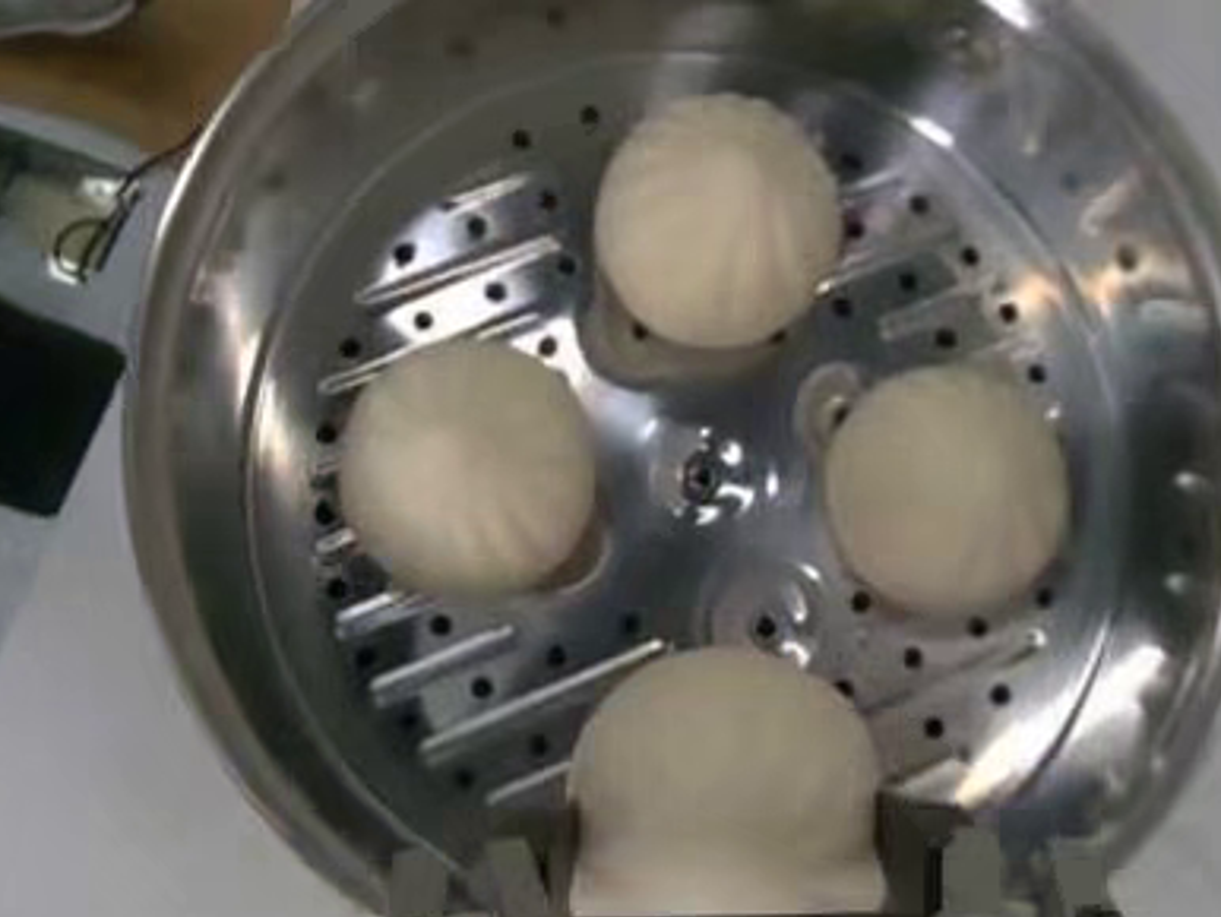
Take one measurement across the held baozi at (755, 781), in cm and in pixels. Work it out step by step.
Real size: about 7.0 cm
Edge pixels: (570, 781), (877, 781)
Size in the image = 877 - 570 = 307 px
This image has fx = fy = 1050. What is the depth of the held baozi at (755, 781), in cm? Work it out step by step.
Distance from the camera = focal length * real size / size in the image = 1050 * 7.0 / 307 = 23.9 cm
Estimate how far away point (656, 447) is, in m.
0.326
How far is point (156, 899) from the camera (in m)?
0.444
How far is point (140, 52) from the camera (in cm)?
119.4
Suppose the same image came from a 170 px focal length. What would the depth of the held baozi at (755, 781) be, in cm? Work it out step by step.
Distance from the camera = focal length * real size / size in the image = 170 * 7.0 / 307 = 3.9 cm
